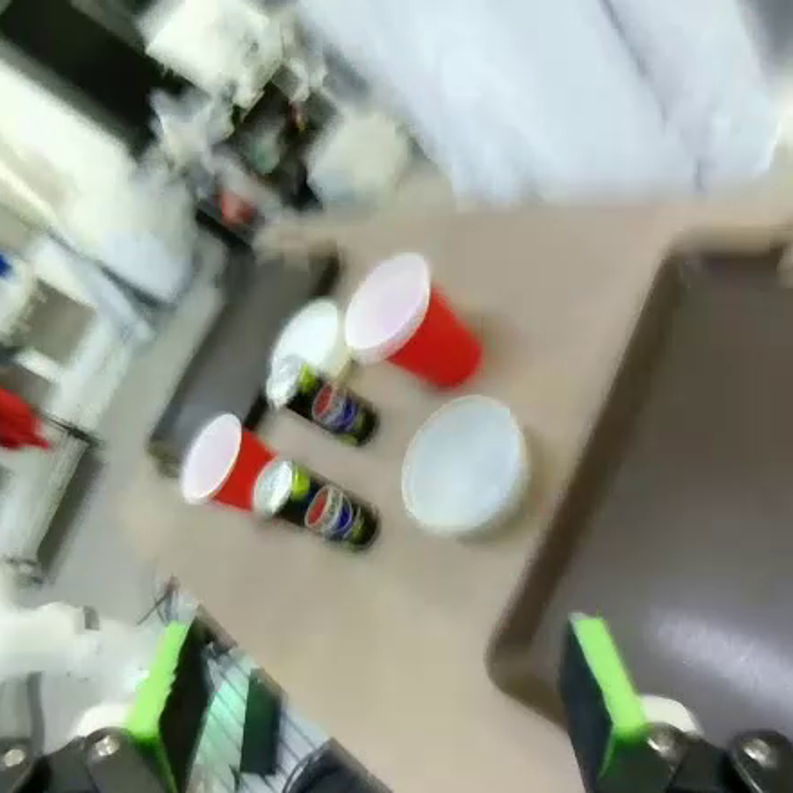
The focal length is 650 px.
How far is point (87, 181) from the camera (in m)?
3.94
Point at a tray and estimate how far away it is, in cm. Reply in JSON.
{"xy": [748, 521], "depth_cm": 37.0}
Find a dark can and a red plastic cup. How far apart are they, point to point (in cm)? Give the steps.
Dark can: at (291, 494), depth ≈ 54.6 cm
Red plastic cup: at (399, 316), depth ≈ 55.7 cm
Offset across the image ≈ 17.8 cm
Depth offset = 55.7 − 54.6 = 1.1 cm
Total distance = √(offset across the image² + depth offset²) = √(17.8² + 1.1²) = 17.8 cm
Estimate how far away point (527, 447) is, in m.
0.53
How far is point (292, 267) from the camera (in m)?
1.00
